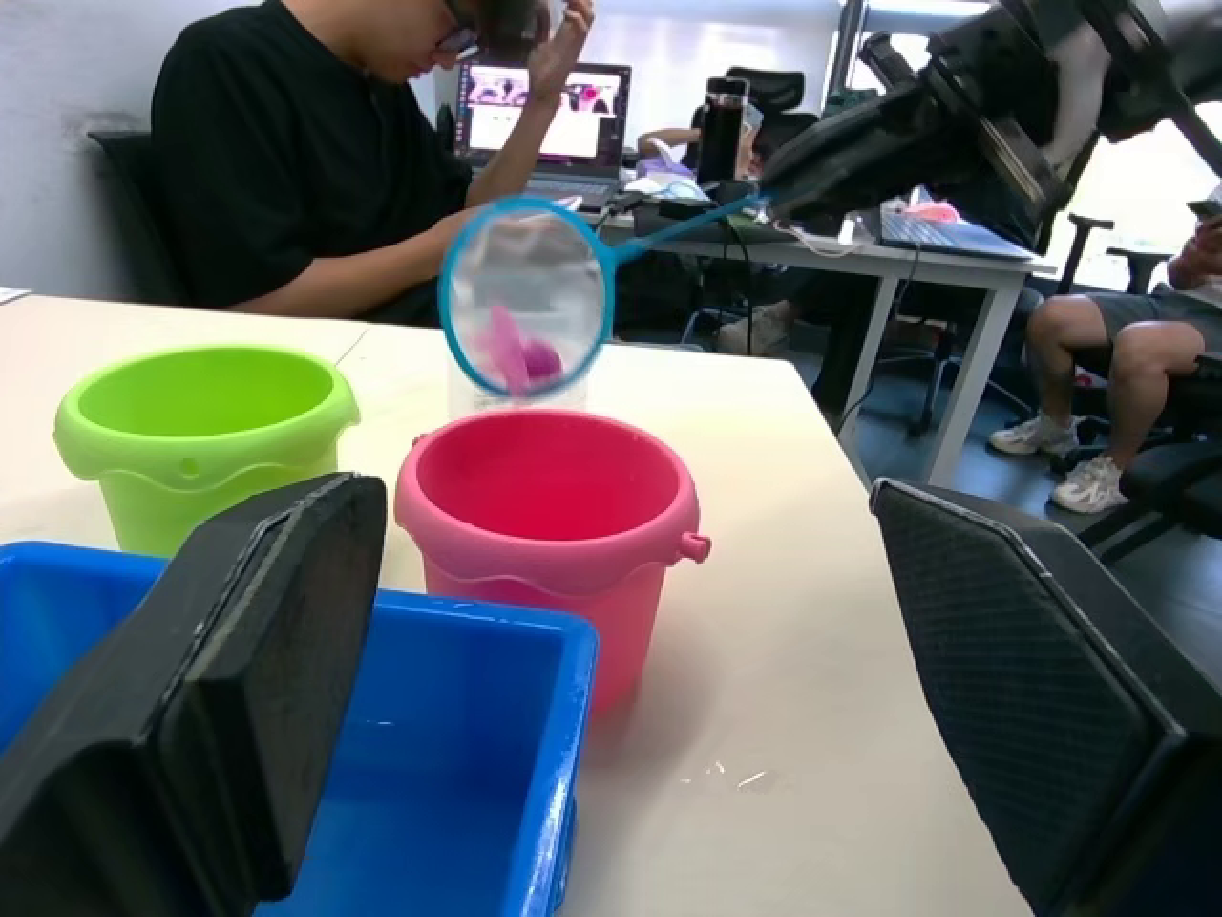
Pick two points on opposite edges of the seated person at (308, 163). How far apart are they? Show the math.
True span: about 46.7 cm
Edges: (153, 163), (533, 163)
Apparent span = 533 - 153 = 380 px
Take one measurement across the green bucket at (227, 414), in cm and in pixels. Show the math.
True span: about 11.7 cm
Edges: (98, 483), (328, 362)
Apparent span = sqrt((328 - 98)^2 + (483 - 362)^2) = 260 px
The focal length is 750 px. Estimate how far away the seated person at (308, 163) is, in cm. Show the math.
Distance from the camera = focal length * true span / apparent span = 750 * 46.7 / 380 = 92.2 cm
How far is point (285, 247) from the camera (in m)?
0.894
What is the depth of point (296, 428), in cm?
32.4
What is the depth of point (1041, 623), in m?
0.067
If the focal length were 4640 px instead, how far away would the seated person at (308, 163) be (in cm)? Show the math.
Distance from the camera = focal length * true span / apparent span = 4640 * 46.7 / 380 = 570.2 cm
